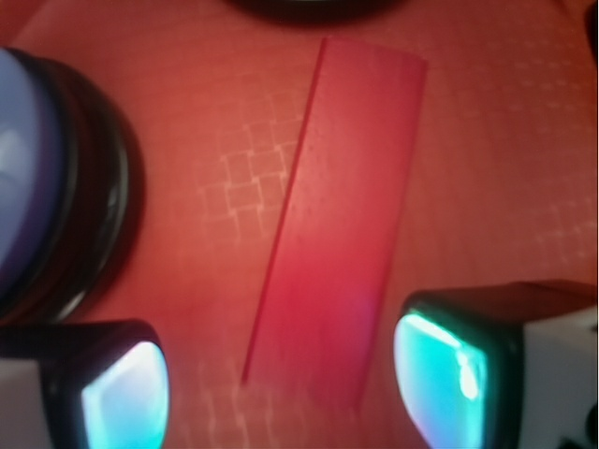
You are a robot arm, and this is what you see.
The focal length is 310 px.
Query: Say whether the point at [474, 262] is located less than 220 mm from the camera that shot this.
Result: yes
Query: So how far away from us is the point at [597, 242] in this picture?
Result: 100 mm
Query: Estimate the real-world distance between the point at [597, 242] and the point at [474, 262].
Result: 51 mm
